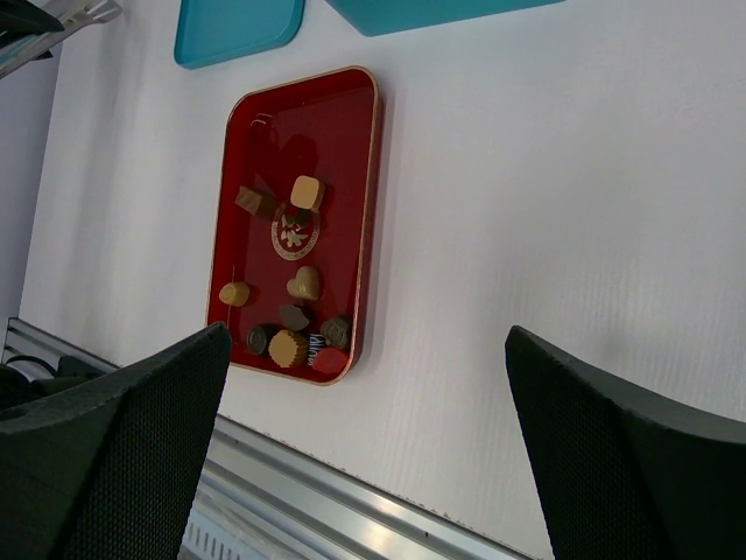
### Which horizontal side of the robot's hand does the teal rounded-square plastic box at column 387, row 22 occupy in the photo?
Right.

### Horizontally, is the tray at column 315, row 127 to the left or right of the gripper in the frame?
Left.

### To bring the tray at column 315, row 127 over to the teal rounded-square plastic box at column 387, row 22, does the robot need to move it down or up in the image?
Up.

